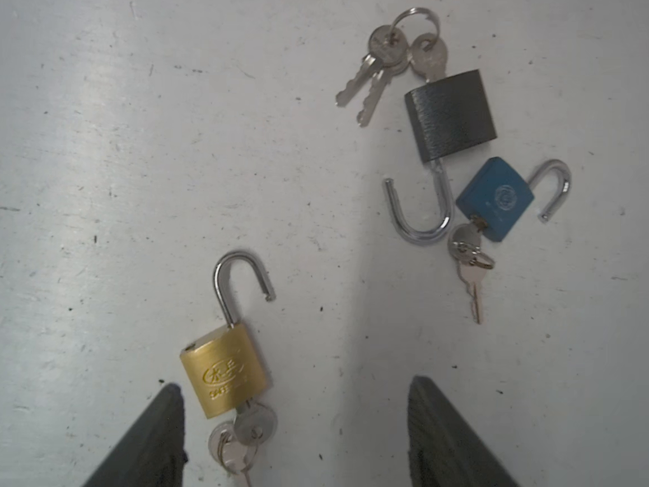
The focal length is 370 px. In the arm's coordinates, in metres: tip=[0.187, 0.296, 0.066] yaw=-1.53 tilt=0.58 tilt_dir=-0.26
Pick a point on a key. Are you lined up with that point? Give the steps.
Key: at (425, 53)
Going straight down, the gripper lands at: (257, 354)
Offset right in the picture ≈ 0.071 m
Offset up in the picture ≈ 0.112 m
Picture right, in the arm's axes = (cos(yaw), sin(yaw)) = (cos(-1.53), sin(-1.53)) = (0.041, -0.999)
Picture up, in the arm's axes = (-sin(yaw), cos(yaw)) = (0.999, 0.041)
Move = offset right × picture right + offset up × picture up = 0.071 × (0.041, -0.999) + 0.112 × (0.999, 0.041) = (0.115, -0.066) m
New position = tip + move = (0.187, 0.296) + (0.115, -0.066) = (0.302, 0.230) m
Distance to move = √(0.115² + (-0.066)²) = 0.133 m
Lined up (within 0.02 m)? 0.133 ≥ 0.02, so no
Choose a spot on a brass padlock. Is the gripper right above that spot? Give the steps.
Brass padlock: at (220, 358)
Going straight down, the gripper lands at: (257, 354)
Offset right in the picture ≈ -0.014 m
Offset up in the picture ≈ 0.000 m
Picture right, in the arm's axes = (cos(yaw), sin(yaw)) = (cos(-1.53), sin(-1.53)) = (0.041, -0.999)
Picture up, in the arm's axes = (-sin(yaw), cos(yaw)) = (0.999, 0.041)
Move = offset right × picture right + offset up × picture up = -0.014 × (0.041, -0.999) + 0.000 × (0.999, 0.041) = (-0.001, 0.014) m
New position = tip + move = (0.187, 0.296) + (-0.001, 0.014) = (0.186, 0.310) m
Distance to move = √((-0.001)² + 0.014²) = 0.014 m
Lined up (within 0.02 m)? 0.014 < 0.02, so yes
